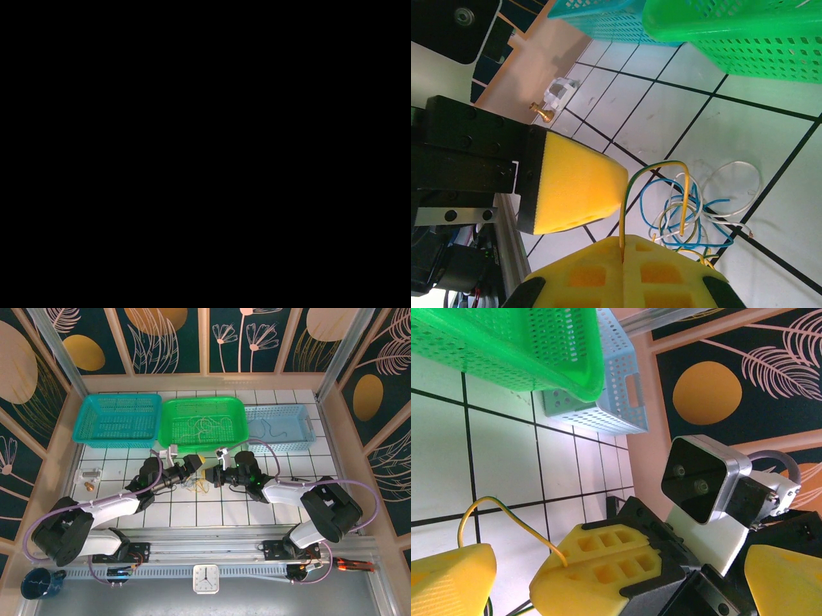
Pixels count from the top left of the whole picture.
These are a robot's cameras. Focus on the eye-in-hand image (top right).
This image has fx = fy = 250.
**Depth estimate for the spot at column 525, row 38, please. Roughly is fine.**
The spot at column 525, row 38 sits about 58 cm away.

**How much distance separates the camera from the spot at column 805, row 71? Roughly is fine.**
The depth is 17 cm.

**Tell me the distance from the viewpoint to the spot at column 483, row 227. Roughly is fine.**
46 cm.

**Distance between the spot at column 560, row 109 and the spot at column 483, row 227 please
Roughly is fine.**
Straight line: 26 cm.

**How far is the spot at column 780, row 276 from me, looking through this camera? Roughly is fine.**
The spot at column 780, row 276 sits about 16 cm away.

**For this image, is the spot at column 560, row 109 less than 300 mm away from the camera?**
no

